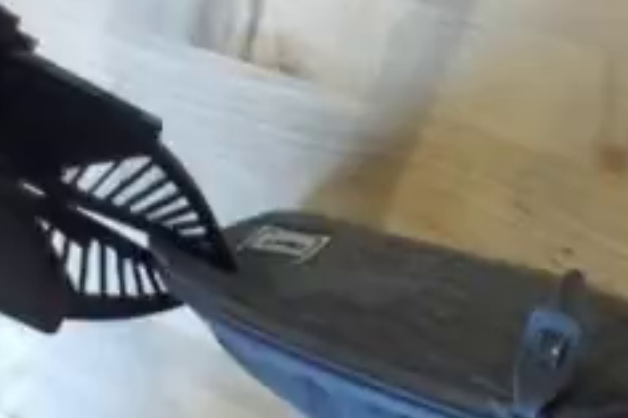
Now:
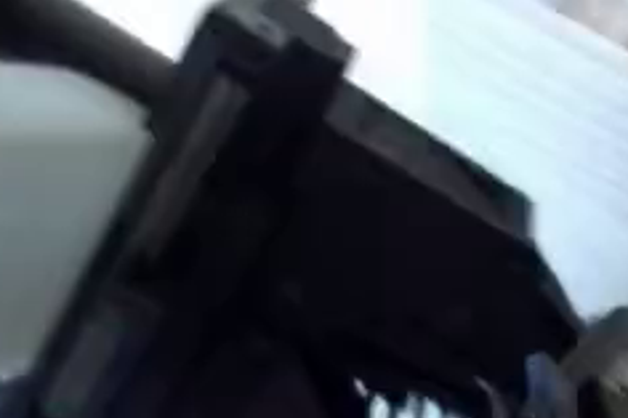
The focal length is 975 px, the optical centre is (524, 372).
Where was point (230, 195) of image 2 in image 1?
out of view
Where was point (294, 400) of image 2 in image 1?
[10, 224]
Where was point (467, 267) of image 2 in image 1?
[109, 130]
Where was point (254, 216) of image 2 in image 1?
out of view
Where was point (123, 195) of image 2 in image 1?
out of view
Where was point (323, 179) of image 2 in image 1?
[11, 76]
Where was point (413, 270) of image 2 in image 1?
[76, 132]
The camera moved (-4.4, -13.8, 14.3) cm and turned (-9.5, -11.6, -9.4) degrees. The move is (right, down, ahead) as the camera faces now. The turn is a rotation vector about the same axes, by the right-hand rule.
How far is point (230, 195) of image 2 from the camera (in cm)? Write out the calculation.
Match in image 1: out of view, so can't triangulate
Depth ~ 17.6 cm
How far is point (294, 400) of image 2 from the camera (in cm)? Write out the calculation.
Match in image 1: (10, 224)
Lens distortion: small
Without the rotation = (10, 224) rotated by (9.5, 11.6, 9.4) degrees = (266, 7)
Shift in y = 7 - 400 = -393 px
Pixels from centre = 7 - 372 = -365 px
Depth = (focal length * move down - pixels from centre * move ahead) / shift = (975 * (-13.8) - (-365) * 14.3) / (-393) = (-13455 - (-5219.5)) / (-393) = -8235.5 / (-393) = 21.0 cm
